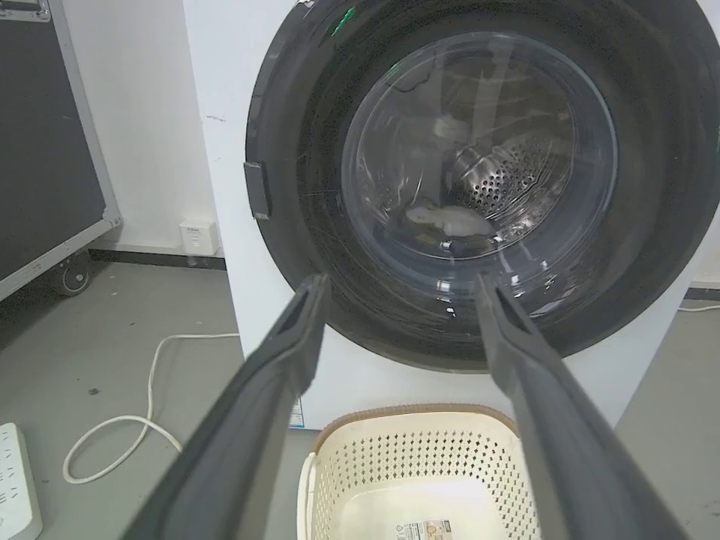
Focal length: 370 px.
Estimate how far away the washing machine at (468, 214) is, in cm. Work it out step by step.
Physical size ≈ 55.1 cm
Edges: (218, 214), (718, 214)
Size in pixels = 718 - 218 = 500 px
Depth = focal length * physical size / size in pixels = 370 * 55.1 / 500 = 40.8 cm
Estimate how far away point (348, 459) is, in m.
0.541
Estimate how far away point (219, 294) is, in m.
1.030
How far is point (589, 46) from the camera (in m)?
0.322
